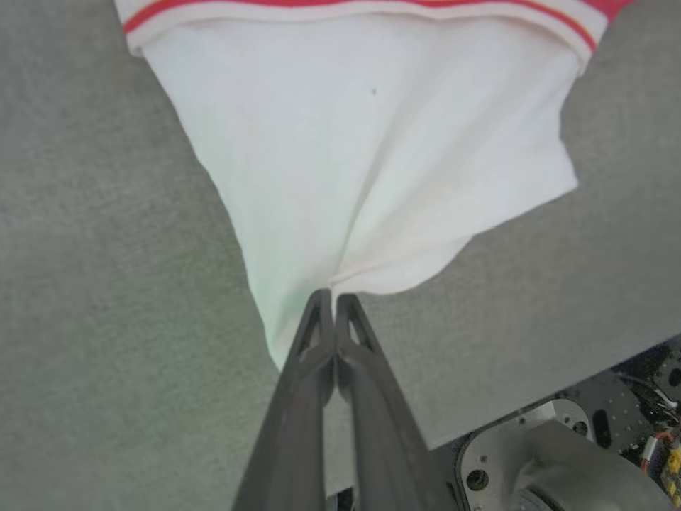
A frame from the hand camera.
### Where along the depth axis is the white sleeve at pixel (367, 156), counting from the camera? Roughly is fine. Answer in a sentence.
The distance from the camera to the white sleeve at pixel (367, 156) comes out to 0.13 m.

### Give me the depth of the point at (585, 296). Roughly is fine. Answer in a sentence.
The distance between the lens and the point at (585, 296) is 0.17 m.

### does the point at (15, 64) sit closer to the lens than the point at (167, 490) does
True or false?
True

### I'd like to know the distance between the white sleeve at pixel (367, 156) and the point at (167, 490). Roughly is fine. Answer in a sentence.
From the white sleeve at pixel (367, 156) to the point at (167, 490) it is 0.16 m.

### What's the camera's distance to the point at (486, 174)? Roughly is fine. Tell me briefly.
The depth of the point at (486, 174) is 0.14 m.

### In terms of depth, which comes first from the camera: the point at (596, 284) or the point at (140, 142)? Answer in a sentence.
Between the point at (596, 284) and the point at (140, 142), the one that comes first in depth is the point at (140, 142).

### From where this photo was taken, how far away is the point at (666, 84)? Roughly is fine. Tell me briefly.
The point at (666, 84) sits 0.16 m from the camera.

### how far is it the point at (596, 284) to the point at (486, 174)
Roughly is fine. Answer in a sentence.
The actual distance between the point at (596, 284) and the point at (486, 174) is close to 0.09 m.

